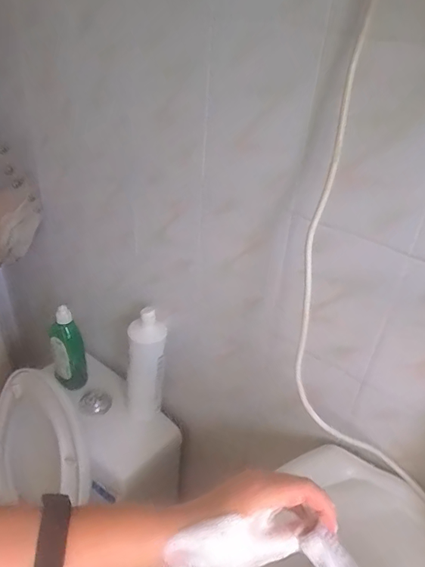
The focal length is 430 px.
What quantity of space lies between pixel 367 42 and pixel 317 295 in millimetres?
296

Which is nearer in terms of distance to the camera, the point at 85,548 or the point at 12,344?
the point at 85,548

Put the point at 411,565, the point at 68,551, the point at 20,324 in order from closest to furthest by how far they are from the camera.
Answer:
the point at 68,551 < the point at 411,565 < the point at 20,324

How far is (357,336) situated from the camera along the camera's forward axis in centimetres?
55.9

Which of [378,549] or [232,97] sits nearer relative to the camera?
[378,549]

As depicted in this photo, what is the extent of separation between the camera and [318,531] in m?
0.34

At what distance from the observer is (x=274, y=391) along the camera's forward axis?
716 millimetres

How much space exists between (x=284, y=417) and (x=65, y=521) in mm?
454

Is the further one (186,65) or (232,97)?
(232,97)

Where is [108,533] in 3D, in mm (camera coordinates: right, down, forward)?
(-81, 196, 334)

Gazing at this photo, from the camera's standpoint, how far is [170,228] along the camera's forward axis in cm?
69.6

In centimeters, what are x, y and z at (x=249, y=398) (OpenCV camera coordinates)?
(6.7, 20.6, 76.1)

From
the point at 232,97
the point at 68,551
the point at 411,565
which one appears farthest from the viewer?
the point at 232,97

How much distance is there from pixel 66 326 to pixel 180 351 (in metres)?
0.24

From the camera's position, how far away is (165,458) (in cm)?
86.1

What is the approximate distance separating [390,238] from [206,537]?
344 millimetres

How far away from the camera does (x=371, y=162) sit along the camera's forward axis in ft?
1.50

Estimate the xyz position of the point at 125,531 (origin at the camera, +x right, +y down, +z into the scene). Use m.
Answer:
(-0.069, 0.196, 0.337)

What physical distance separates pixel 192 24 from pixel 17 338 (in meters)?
0.92

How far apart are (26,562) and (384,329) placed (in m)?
0.43

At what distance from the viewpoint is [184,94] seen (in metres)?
0.64

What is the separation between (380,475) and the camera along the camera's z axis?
1.937 ft

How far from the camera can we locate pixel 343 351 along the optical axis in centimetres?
58.1
